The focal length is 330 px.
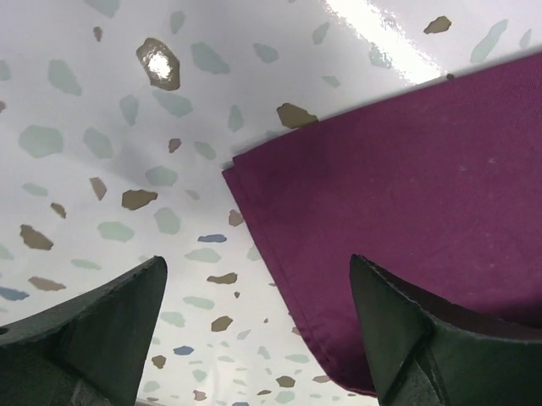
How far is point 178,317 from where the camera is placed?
0.751 ft

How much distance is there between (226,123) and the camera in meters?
0.151

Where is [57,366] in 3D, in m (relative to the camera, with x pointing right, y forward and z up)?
(-0.048, 0.072, -0.035)

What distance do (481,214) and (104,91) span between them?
20.3 cm

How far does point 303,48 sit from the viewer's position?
5.27 inches

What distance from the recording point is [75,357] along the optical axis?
0.078 meters

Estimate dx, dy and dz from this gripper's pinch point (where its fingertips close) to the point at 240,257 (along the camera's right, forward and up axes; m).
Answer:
(-0.013, 0.050, -0.007)

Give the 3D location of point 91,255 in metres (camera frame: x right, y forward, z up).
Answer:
(-0.110, 0.193, -0.030)

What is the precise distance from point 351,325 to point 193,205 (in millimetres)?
147

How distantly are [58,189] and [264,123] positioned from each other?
0.111 metres

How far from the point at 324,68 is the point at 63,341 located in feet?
0.424

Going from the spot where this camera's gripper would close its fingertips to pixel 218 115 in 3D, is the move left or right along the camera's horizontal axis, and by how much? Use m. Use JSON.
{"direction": "left", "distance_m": 0.018}

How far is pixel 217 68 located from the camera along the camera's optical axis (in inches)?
5.39

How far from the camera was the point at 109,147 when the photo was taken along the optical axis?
0.155m

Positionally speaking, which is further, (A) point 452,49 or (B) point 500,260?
(B) point 500,260

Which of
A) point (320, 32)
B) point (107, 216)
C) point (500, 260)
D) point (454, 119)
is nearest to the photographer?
point (320, 32)

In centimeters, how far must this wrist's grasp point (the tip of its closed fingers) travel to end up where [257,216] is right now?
3.7

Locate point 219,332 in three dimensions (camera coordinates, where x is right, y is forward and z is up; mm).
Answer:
(-41, 240, -93)

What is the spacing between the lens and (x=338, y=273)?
0.209 metres

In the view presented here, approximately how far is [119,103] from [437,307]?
14.4 centimetres

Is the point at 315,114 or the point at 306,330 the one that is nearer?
the point at 315,114

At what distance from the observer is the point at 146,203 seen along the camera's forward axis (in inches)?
6.85

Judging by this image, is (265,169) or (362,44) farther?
(265,169)

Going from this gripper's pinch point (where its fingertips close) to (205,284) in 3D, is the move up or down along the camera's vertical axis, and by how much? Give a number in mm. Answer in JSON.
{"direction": "down", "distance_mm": 26}

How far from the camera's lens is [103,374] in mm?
91

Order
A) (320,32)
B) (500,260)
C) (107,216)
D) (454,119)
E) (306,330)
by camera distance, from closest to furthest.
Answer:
1. (320,32)
2. (454,119)
3. (107,216)
4. (500,260)
5. (306,330)

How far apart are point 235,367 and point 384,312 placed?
20.3 cm
